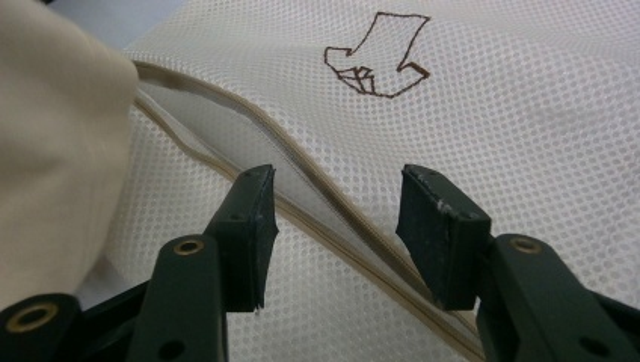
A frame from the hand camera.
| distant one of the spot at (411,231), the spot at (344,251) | spot at (344,251) |
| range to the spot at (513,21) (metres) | 0.181 |
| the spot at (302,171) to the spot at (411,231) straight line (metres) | 0.056 |
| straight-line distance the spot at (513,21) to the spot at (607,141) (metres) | 0.084 |
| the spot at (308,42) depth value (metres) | 0.194 |
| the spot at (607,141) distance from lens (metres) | 0.139 |
